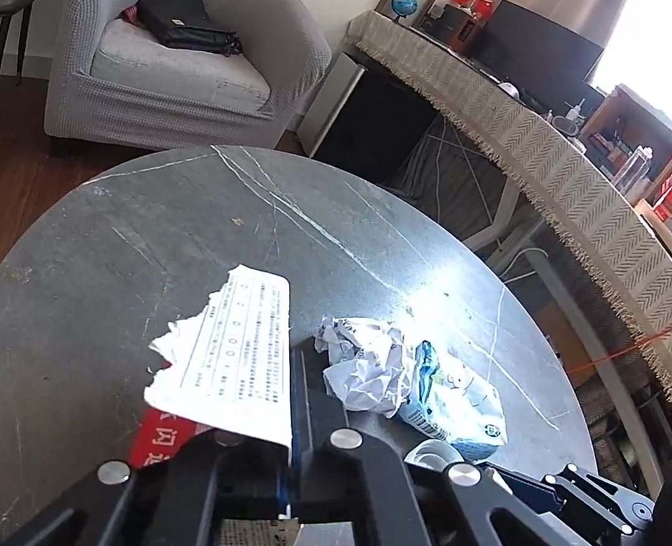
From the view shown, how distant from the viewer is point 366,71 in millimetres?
1336

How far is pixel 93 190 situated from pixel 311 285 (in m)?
0.15

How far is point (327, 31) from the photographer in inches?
55.36

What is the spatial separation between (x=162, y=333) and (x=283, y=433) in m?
0.11

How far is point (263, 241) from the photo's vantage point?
0.24 metres

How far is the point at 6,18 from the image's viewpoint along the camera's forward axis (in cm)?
53.9

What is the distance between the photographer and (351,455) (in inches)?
2.94

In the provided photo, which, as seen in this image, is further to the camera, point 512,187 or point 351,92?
point 351,92

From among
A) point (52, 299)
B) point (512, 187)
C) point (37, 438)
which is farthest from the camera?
point (512, 187)

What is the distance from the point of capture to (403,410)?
0.645ft

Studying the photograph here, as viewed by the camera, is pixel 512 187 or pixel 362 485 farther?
pixel 512 187

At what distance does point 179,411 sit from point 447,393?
0.603ft

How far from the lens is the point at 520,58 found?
49.58 inches

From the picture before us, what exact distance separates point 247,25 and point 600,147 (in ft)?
3.85

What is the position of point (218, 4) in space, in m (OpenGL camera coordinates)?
(-0.367, 0.912, -1.008)

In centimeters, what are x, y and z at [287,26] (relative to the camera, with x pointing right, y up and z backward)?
(-11.6, 69.6, -91.2)

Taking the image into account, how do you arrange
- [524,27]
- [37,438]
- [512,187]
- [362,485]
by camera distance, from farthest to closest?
1. [524,27]
2. [512,187]
3. [37,438]
4. [362,485]

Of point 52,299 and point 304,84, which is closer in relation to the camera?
point 52,299

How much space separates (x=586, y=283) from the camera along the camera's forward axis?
0.98 meters

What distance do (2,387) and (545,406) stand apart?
383mm

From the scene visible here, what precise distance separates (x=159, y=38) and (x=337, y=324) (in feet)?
3.41

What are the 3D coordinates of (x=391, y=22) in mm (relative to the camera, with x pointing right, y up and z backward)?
(251, 984, -1271)

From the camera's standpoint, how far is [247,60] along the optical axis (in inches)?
40.28
